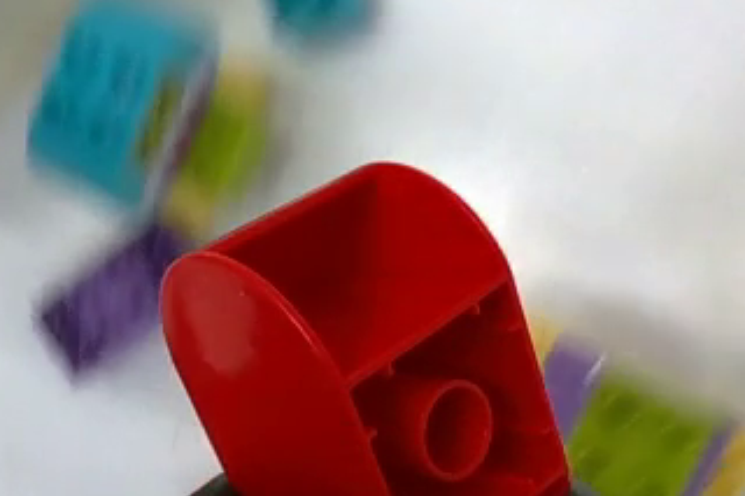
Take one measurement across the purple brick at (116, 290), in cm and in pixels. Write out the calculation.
Physical size ≈ 3.2 cm
Edges: (97, 264), (148, 334)
Apparent size = √((148 − 97)² + (334 − 264)²) = 87 px
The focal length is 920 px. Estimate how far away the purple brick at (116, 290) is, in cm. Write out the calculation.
Distance = focal length × physical size / apparent size = 920 × 3.2 / 87 = 33.8 cm
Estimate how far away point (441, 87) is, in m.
0.33
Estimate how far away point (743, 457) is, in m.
0.31
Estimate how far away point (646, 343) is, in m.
0.32
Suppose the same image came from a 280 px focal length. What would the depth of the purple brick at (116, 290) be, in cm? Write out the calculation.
Distance = focal length × physical size / apparent size = 280 × 3.2 / 87 = 10.3 cm
